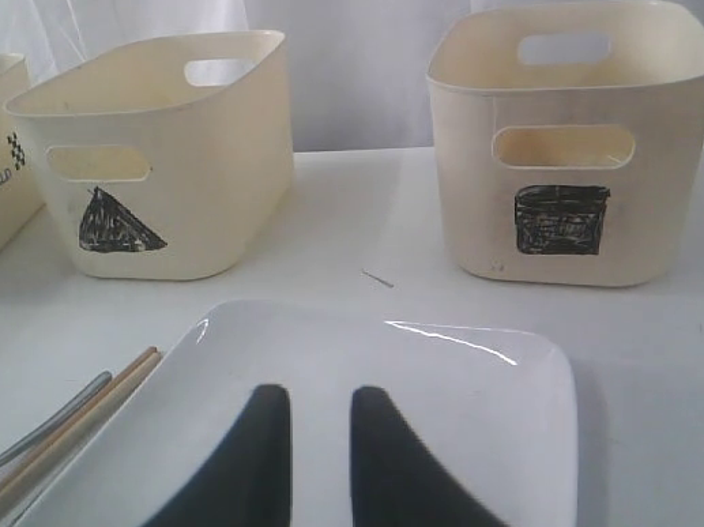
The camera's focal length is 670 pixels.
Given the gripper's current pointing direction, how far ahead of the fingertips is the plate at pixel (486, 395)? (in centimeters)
24.1 centimeters.

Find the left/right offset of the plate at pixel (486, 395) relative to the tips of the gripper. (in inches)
4.0 inches right.

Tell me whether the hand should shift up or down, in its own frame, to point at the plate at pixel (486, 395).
Down.

